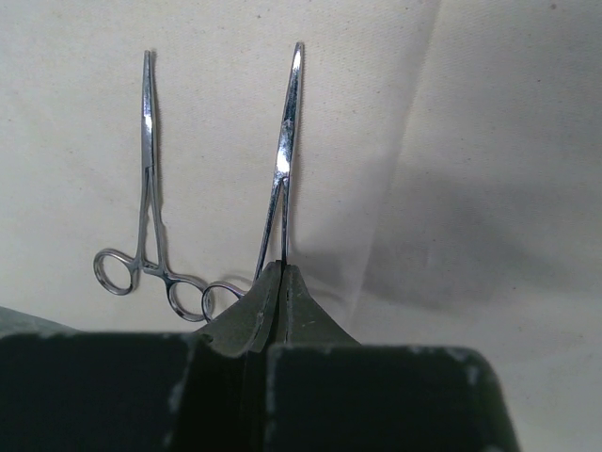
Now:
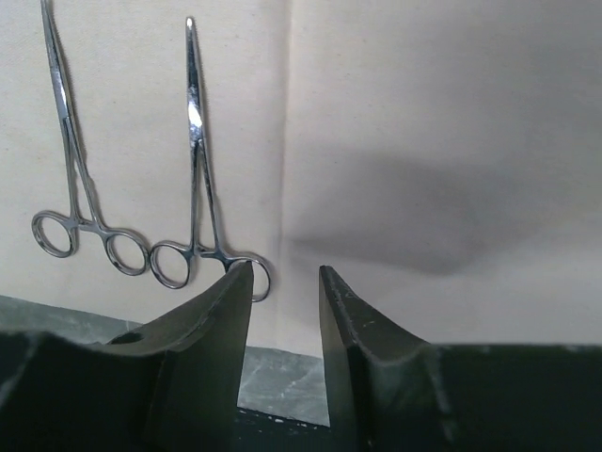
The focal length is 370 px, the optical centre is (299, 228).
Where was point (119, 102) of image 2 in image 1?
[208, 157]
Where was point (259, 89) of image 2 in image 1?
[364, 163]
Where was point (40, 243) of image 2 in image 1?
[101, 280]
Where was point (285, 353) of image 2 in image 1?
hidden
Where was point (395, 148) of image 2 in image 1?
[504, 236]
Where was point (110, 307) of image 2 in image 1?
hidden
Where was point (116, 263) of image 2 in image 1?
[177, 309]
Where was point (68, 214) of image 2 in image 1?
[133, 255]
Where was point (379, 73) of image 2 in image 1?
[503, 162]
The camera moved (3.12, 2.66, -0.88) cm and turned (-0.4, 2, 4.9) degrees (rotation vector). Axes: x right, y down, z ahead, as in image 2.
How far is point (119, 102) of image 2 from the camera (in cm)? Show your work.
Match in image 1: (208, 157)
Lens distortion: small
With the camera's turn undone = (208, 157) rotated by (0.4, -2, -4.9) degrees = (188, 162)
Parallax in x = 188 - 119 = 69 px
Pixels from centre = 188 - 299 = -111 px
Depth = (focal length × move right - pixels from centre × move ahead) / parallax = (370 × 3.12 - (-111) × (-0.88)) / 69 = (1154.4 - 97.68) / 69 = 1056.72 / 69 = 15.3 cm
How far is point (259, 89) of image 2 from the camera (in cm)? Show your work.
Match in image 1: (364, 163)
Lens distortion: small
With the camera's turn undone = (364, 163) rotated by (0.4, -2, -4.9) degrees = (345, 156)
Parallax in x = 345 - 259 = 86 px
Pixels from centre = 345 - 299 = 46 px
Depth = (focal length × move right - pixels from centre × move ahead) / parallax = (370 × 3.12 - 46 × (-0.88)) / 86 = (1154.4 - (-40.48)) / 86 = 1194.88 / 86 = 13.9 cm
